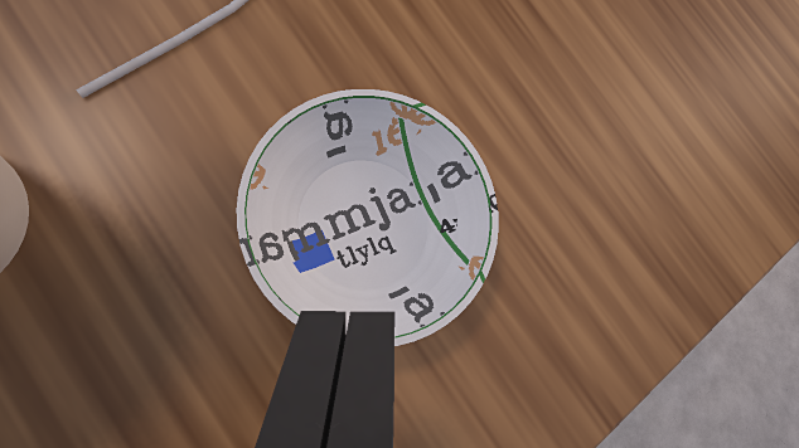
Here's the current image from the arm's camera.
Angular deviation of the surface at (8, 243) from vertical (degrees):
7 deg
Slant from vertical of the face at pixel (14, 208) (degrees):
7 deg
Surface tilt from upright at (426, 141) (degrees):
40 deg
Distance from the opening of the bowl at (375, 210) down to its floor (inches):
0.8 inches
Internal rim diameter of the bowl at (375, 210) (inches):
3.4 inches
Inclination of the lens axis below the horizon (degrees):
73 deg
